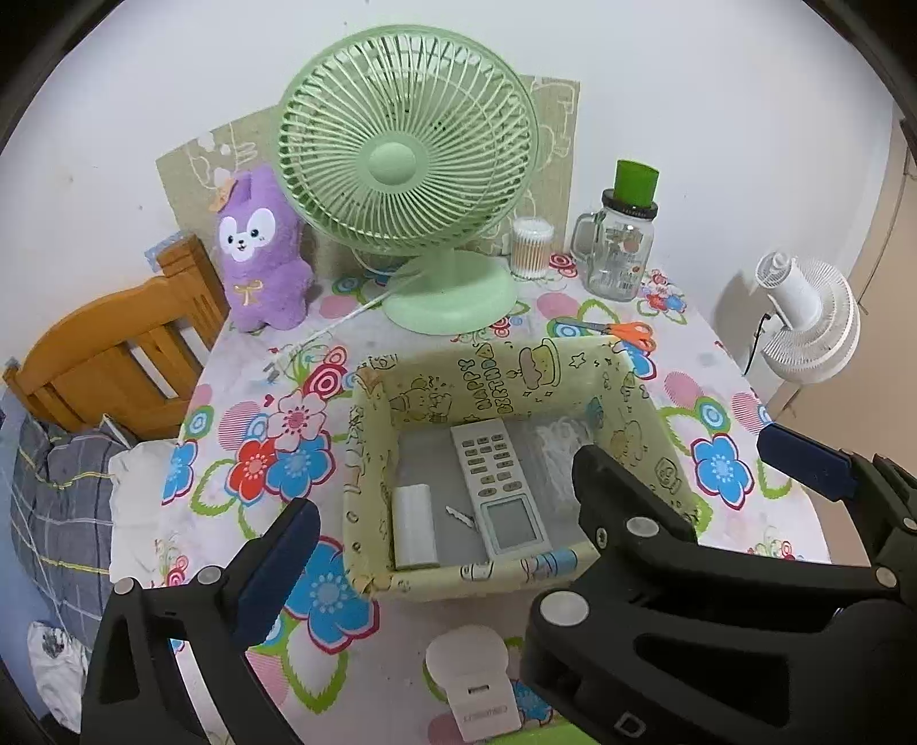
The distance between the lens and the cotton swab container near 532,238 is 41.8 centimeters.
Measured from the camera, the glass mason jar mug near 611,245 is 37.6 centimeters away.
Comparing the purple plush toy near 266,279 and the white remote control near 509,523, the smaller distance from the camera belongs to the white remote control.
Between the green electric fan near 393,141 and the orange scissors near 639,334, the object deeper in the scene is the orange scissors.
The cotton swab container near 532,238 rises 7.2 centimeters from the table.
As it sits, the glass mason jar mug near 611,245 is 12.9 centimeters tall.
